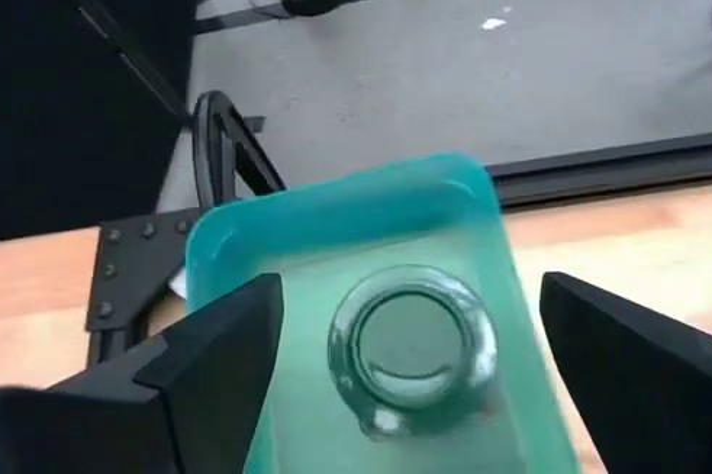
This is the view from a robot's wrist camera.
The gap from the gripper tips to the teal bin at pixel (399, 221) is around 4 inches.
